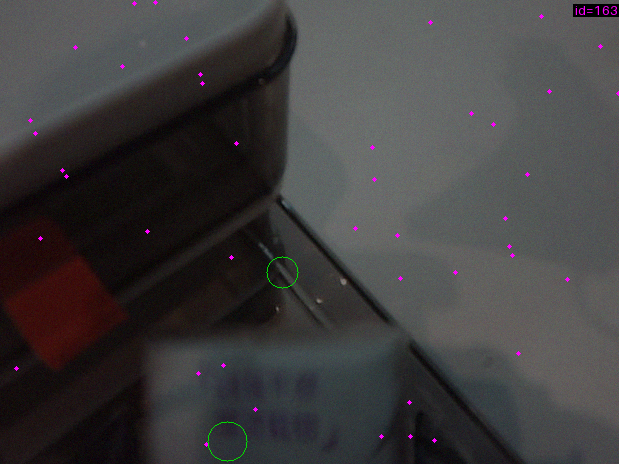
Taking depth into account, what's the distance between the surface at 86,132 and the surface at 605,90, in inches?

12

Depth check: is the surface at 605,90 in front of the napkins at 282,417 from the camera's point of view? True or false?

False

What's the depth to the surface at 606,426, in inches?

8

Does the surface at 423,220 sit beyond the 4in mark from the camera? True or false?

True

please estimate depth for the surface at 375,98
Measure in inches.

11

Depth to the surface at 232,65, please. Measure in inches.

4

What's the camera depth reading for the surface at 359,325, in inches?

9

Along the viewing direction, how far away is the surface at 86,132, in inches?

3

